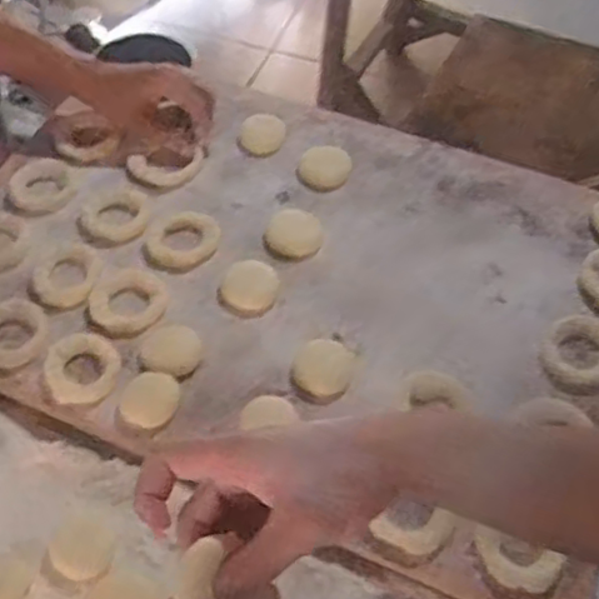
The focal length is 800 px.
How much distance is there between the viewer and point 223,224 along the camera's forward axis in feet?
2.415

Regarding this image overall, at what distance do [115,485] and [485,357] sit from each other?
314 mm

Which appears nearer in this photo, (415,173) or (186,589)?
(186,589)

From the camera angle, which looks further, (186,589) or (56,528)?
(56,528)

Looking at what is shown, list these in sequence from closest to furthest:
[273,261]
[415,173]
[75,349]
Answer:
[75,349], [273,261], [415,173]

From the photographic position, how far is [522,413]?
625 millimetres

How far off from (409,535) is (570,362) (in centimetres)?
20.4

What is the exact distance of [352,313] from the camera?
687 mm

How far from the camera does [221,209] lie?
750 millimetres

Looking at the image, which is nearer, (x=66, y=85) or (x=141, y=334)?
(x=141, y=334)

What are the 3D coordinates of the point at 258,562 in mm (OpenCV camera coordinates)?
(-20, 125, 377)

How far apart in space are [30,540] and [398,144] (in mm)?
510

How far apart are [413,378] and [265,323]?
0.131 m

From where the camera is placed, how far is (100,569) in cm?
55.7

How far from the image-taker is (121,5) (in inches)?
104.37

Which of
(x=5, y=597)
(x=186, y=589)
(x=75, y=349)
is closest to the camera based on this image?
(x=186, y=589)

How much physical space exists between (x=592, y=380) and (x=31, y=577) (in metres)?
0.449

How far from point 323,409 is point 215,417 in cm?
8.5

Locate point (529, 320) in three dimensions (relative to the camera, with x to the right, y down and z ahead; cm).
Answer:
(19.5, 1.8, 69.5)

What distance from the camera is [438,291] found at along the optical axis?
710 millimetres

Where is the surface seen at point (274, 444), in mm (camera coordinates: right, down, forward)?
(-12, 71, 389)

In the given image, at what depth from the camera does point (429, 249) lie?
2.419 ft

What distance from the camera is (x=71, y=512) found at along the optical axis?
589 millimetres
